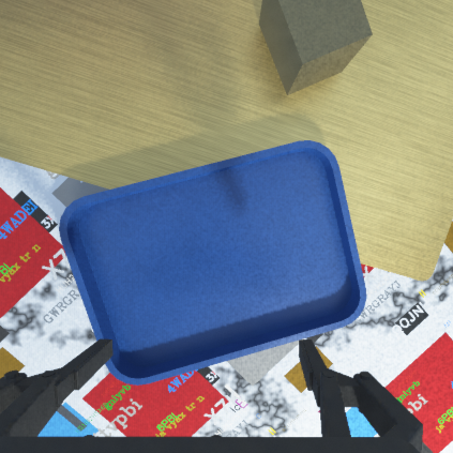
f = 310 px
How much should the claw move across and up or down to aim at the block near (x=313, y=16) (mm)? Use a full sentence.
Answer: Centering the claw on the block near (x=313, y=16) means moving it 58 mm right and 178 mm up.
The spot at (x=68, y=416) — how much sideways and how much up or down to line up (mm)? Use a full sentence.
Answer: The sideways and vertical offset from the gripper's axis to the spot at (x=68, y=416) is 117 mm left and 84 mm down.
Is the gap between the fingertips and the tray near (x=216, y=260) smaller than 46 mm?
Answer: No.
How much does the wrist need to advance for the fingertips to be even with the spot at (x=68, y=416) (mm)? Use a full sentence.
Answer: The gripper's remaining advance to be level with the spot at (x=68, y=416) is 61 mm.
In the direction the gripper is pointing, how far off is the block near (x=313, y=16) (mm)? Use a full sentence.
Answer: To be level with the block near (x=313, y=16), the gripper must still advance 23 mm.
